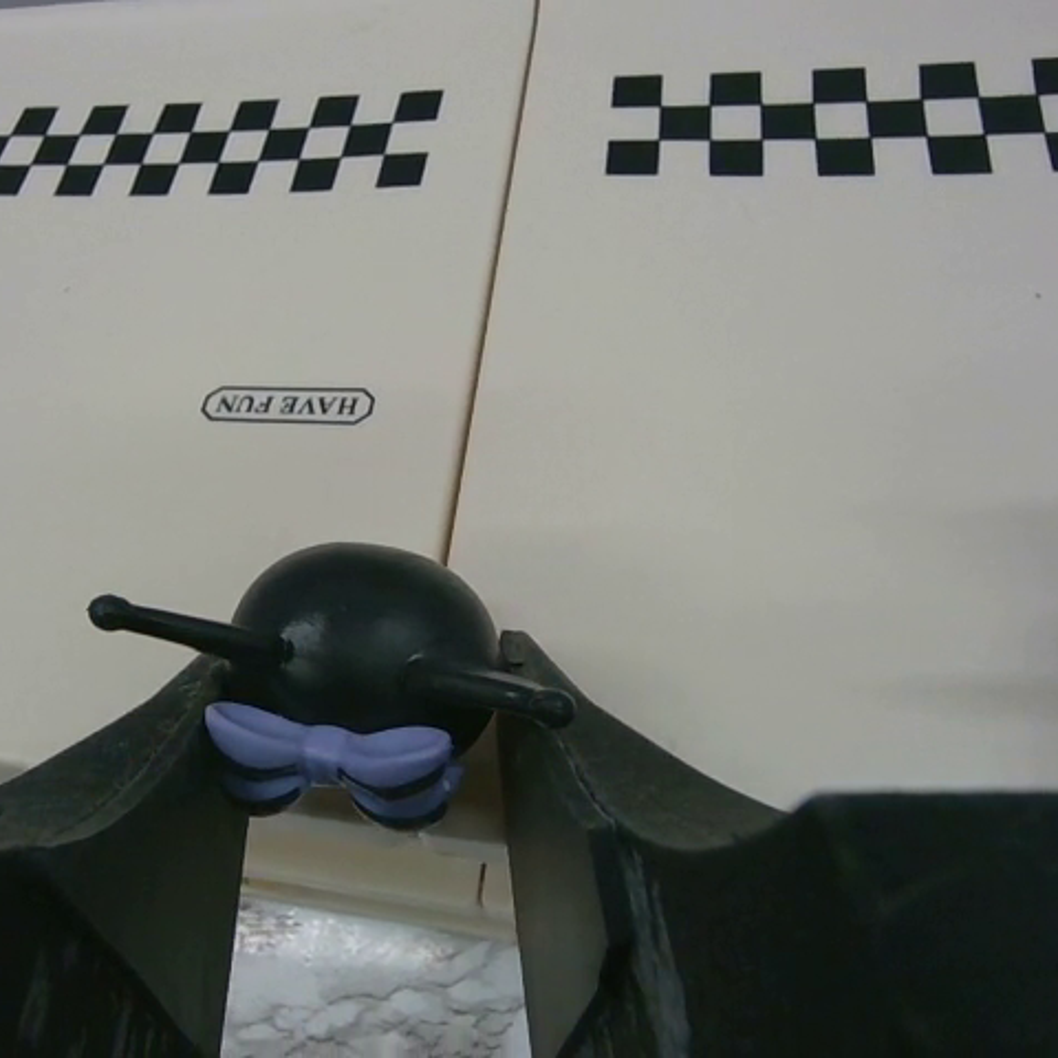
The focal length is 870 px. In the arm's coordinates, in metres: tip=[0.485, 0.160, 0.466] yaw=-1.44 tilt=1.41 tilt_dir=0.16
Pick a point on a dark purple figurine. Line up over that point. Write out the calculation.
Dark purple figurine: pixel (360, 651)
Going straight down, the gripper lands at: (378, 648)
Offset right in the image ≈ 0.005 m (measured parallel to the ground, though from here the point appears left of the landing spot)
Offset up in the image ≈ -0.014 m
Image right, in the arm's axes = (cos(yaw), sin(yaw)) = (cos(-1.44), sin(-1.44)) = (0.130, -0.991)
Image up, in the arm's axes = (-sin(yaw), cos(yaw)) = (0.991, 0.130)
Move = offset right × image right + offset up × image up = 0.005 × (0.130, -0.991) + (-0.014) × (0.991, 0.130) = (-0.013, -0.007) m
Goal = tip + move = (0.485, 0.160) + (-0.013, -0.007) = (0.472, 0.153) m
Distance to move = √((-0.013)² + (-0.007)²) = 0.015 m
Lined up before the move (within 0.02 m)? 0.015 < 0.02, so yes
